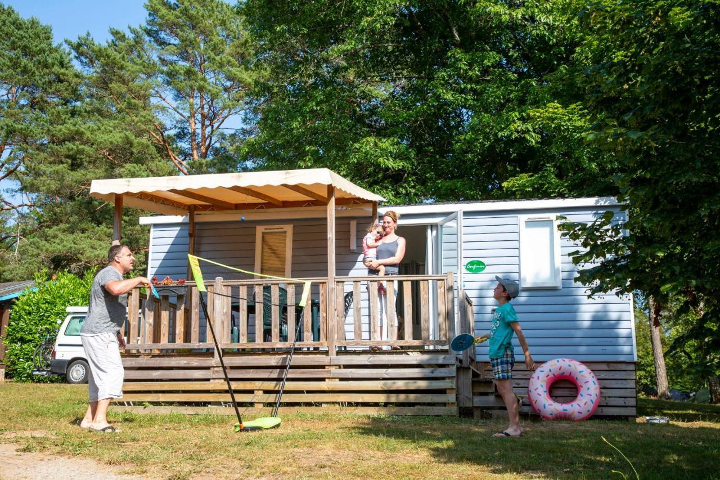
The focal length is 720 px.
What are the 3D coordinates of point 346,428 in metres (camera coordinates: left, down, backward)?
(0.12, 1.65, -6.32)

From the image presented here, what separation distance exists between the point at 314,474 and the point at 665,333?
33272 mm

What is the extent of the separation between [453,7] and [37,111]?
56.7 ft

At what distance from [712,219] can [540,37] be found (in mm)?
13458

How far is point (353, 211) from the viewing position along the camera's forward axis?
10.6 m

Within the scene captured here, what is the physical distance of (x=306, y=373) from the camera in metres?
8.01

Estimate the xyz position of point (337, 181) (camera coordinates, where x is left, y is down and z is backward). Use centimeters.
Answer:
(26, -67, -831)

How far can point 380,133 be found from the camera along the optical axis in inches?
736

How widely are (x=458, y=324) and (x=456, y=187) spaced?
7909 mm

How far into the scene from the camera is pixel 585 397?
8.56 meters

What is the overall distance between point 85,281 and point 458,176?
35.0 feet

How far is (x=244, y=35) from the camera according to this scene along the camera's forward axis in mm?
27328

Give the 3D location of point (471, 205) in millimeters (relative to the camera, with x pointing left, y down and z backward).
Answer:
(-1623, -507, -10492)

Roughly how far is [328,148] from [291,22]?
408 cm

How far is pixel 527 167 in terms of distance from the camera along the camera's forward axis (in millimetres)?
17531

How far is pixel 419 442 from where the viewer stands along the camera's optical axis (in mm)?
5660

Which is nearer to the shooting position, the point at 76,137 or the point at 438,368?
the point at 438,368

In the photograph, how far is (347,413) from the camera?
287 inches

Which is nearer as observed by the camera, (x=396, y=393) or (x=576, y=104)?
(x=396, y=393)

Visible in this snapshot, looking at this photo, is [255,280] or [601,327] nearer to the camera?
[255,280]

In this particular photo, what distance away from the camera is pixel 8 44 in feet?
90.8

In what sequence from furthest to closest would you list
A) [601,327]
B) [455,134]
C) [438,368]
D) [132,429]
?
1. [455,134]
2. [601,327]
3. [438,368]
4. [132,429]

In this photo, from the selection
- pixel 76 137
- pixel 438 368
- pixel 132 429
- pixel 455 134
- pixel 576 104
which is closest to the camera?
pixel 132 429
